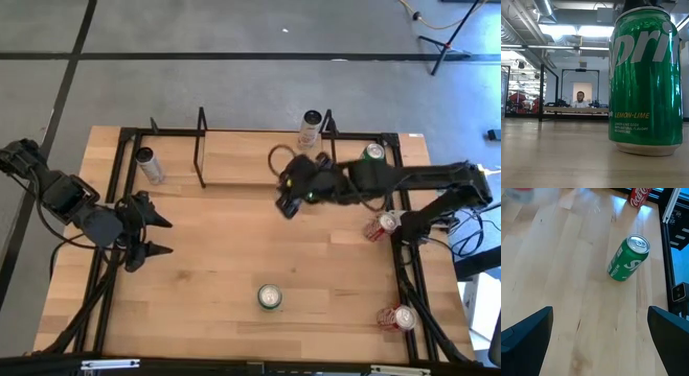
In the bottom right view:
- Please check if the green Sprite can at (628, 265)'s width goes beyond 10cm.
- No
- Can you tell how far the green Sprite can at (628, 265) is from the camera? No need to be exact.
- ~39cm
- What is the true length of the green Sprite can at (628, 265), not its size in pixels? No need to be exact.
- ~13cm
